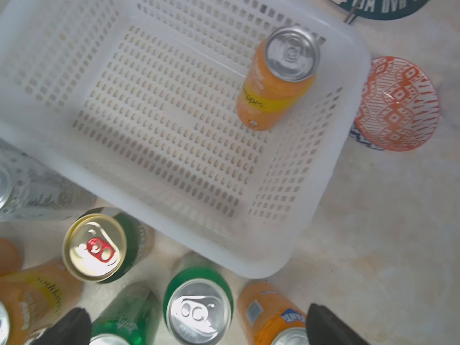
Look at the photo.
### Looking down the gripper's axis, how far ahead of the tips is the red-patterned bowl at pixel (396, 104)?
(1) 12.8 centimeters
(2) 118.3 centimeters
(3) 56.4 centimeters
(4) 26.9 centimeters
(4)

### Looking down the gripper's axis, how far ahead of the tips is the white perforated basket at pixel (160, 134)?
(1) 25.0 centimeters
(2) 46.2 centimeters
(1)

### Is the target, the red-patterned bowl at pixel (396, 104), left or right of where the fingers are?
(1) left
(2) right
(2)

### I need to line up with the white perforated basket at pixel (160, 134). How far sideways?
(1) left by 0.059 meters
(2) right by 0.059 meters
(1)

